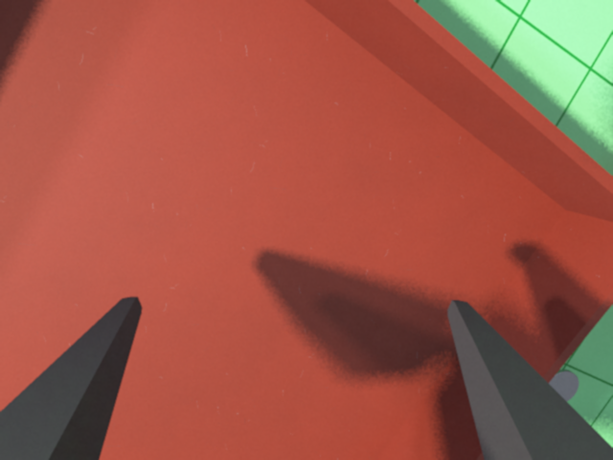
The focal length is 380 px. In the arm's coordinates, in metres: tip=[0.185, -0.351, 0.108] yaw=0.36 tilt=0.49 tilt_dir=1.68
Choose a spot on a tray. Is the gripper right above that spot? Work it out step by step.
Tray: pixel (283, 221)
Spot straight below the gripper: (282, 257)
Offset right in the image ≈ 0.001 m
Offset up in the image ≈ 0.015 m
Image right, in the arm's axes = (cos(yaw), sin(yaw)) = (cos(0.36), sin(0.36)) = (0.936, 0.352)
Image up, in the arm's axes = (-sin(yaw), cos(yaw)) = (-0.352, 0.936)
Move = offset right × image right + offset up × image up = 0.001 × (0.936, 0.352) + 0.015 × (-0.352, 0.936) = (-0.004, 0.014) m
Goal = tip + move = (0.185, -0.351) + (-0.004, 0.014) = (0.181, -0.337) m
Distance to move = √((-0.004)² + 0.014²) = 0.015 m
Lined up (within 0.02 m)? 0.015 < 0.02, so yes
